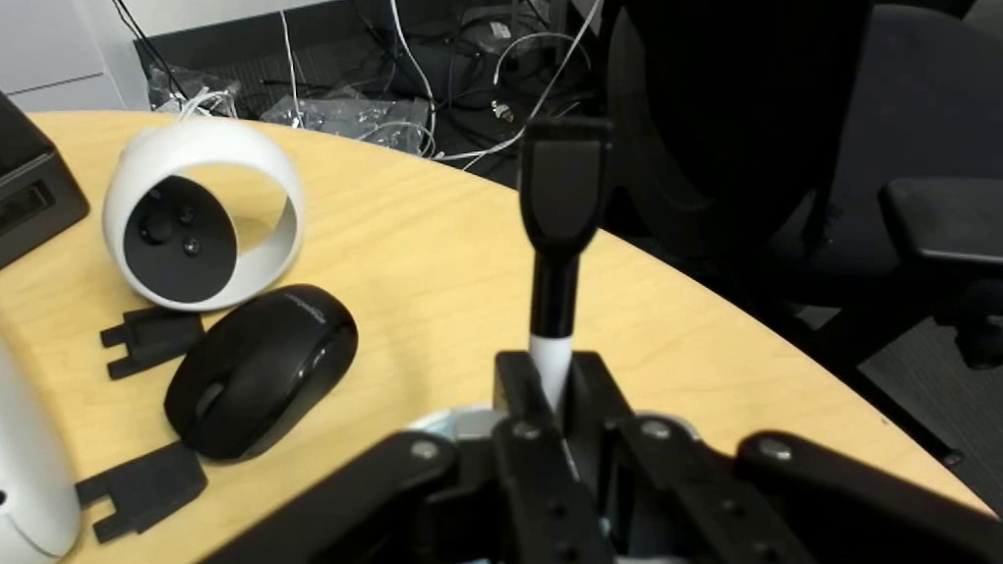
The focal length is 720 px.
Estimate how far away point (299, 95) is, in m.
1.556
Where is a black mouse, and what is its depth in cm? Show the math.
Position in the image: (266, 364)
Edge pixels: (185, 442), (333, 297)
Apparent size = sqrt((333 - 185)**2 + (442 - 297)**2) = 207 px
True size ~ 9.3 cm
Distance = focal length * true size / apparent size = 720 * 9.3 / 207 = 32.3 cm
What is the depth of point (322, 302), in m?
0.339
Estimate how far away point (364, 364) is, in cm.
35.2
